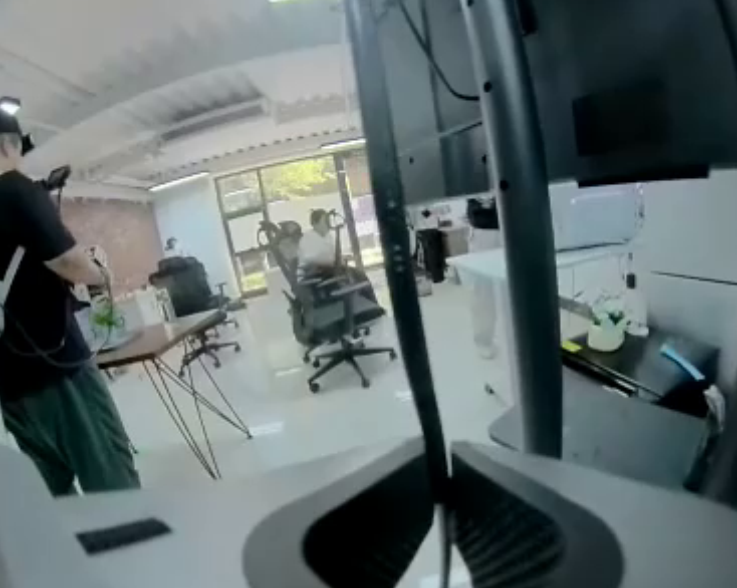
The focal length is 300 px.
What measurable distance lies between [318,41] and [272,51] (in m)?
0.424

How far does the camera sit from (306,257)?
8.956ft

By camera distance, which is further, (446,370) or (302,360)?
(302,360)

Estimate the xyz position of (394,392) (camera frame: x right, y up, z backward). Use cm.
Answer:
(14.5, -59.9, -180.2)

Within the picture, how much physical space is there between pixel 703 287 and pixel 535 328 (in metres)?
0.908

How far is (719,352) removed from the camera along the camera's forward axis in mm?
526

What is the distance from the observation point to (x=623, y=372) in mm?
642

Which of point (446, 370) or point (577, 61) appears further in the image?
point (446, 370)

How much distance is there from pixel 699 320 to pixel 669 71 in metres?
0.960

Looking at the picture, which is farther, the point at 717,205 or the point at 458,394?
the point at 458,394

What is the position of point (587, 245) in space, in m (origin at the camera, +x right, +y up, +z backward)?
(0.812, 0.181, -0.929)

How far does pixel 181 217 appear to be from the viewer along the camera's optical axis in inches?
183.48

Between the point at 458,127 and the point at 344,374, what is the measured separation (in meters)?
1.991

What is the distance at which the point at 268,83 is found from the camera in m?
3.069

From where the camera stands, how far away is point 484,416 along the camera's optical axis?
4.402 feet

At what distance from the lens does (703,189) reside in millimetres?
502

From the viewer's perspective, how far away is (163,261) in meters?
2.979

